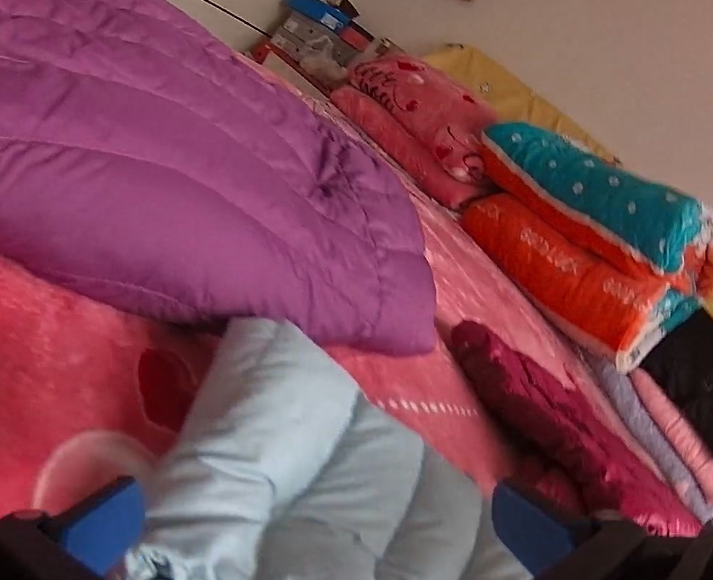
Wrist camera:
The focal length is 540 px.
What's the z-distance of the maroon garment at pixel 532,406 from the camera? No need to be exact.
20 inches

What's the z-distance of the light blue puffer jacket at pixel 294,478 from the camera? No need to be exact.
8 inches

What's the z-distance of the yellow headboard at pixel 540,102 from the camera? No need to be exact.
72 inches

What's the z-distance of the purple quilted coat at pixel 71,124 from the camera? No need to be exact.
8 inches

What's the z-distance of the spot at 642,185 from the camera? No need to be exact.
43 inches

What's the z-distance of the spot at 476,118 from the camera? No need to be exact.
58 inches

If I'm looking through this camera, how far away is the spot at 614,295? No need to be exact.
44 inches

